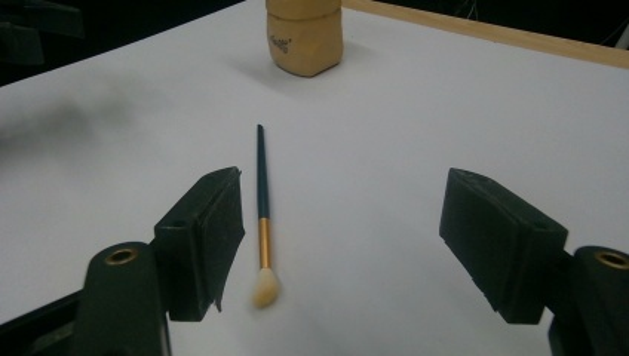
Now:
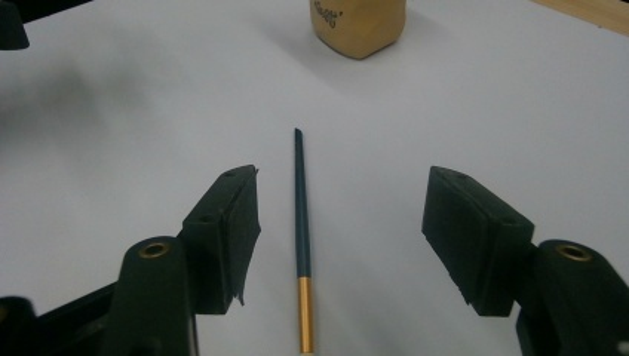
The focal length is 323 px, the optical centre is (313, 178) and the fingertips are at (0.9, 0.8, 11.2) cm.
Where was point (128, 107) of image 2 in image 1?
[117, 126]
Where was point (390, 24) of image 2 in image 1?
[331, 47]
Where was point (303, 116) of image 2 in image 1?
[265, 119]
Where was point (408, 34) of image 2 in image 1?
[348, 57]
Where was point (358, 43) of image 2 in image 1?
[307, 63]
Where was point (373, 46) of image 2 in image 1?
[320, 65]
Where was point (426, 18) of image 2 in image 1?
[363, 46]
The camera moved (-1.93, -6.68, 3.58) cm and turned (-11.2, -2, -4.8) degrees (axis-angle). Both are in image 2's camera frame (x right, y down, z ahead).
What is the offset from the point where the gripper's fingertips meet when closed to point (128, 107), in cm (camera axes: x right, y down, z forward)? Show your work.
In image 1: (117, 126)
Lens distortion: small
Corrected for the turn = (117, 126) rotated by (11.2, 2, 4.8) degrees = (129, 43)
Disparity in y = 43 − 107 = -64 px
Pixels from centre = 43 − 178 = -135 px
Depth = (focal length × move down − pixels from centre × move ahead) / disparity = (323 × (-6.68) − (-135) × 3.58) / (-64) = (-2157.64 − (-483.3)) / (-64) = -1674.34 / (-64) = 26.2 cm
Right of the camera = (x − centre x) × depth / focal length = (128 − 313) × 26.2 / 323 = -15.0 cm
Down from the camera = (y − centre y) × depth / focal length = (107 − 178) × 26.2 / 323 = -5.8 cm
From the fingertips = (right, down, depth) − fingertips = (-15.0, -5.8, 26.2) − (0.9, 0.8, 11.2) = (-15.9, -6.6, 15.0) cm
Between the fingers? no
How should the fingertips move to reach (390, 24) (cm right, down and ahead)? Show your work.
In image 1: (331, 47)
Lens distortion: small
Corrected for the turn = (331, 47) rotated by (11.2, 2, 4.8) degrees = (360, -32)
Disparity in y = -32 − 24 = -56 px
Pixels from centre = -32 − 178 = -210 px
Depth = (focal length × move down − pixels from centre × move ahead) / disparity = (323 × (-6.68) − (-210) × 3.58) / (-56) = (-2157.64 − (-751.8)) / (-56) = -1405.84 / (-56) = 25.1 cm
Right of the camera = (x − centre x) × depth / focal length = (390 − 313) × 25.1 / 323 = 6.0 cm
Down from the camera = (y − centre y) × depth / focal length = (24 − 178) × 25.1 / 323 = -12.0 cm
From the fingertips = (right, down, depth) − fingertips = (6.0, -12.0, 25.1) − (0.9, 0.8, 11.2) = (5.1, -12.8, 13.9) cm
Between the fingers? no
